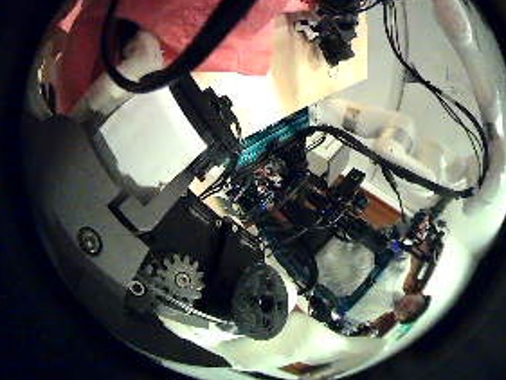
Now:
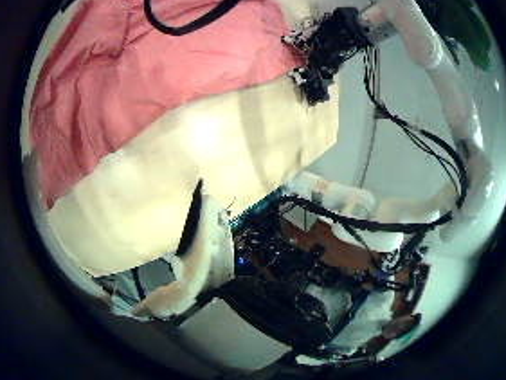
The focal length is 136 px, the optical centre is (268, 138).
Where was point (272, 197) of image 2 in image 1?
[299, 126]
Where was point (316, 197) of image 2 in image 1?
[348, 125]
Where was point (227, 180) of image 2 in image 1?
[249, 76]
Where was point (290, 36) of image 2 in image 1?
out of view
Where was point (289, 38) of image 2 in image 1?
out of view
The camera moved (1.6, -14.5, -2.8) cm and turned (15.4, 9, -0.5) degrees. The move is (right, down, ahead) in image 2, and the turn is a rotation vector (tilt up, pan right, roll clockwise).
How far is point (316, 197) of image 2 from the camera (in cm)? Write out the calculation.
Match in image 1: (348, 125)
Lens distortion: too large to triangulate
Depth by eye ≈ 42.8 cm
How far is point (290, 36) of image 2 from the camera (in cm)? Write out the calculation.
Match in image 1: out of view, so can't triangulate
Depth by eye ≈ 29.7 cm
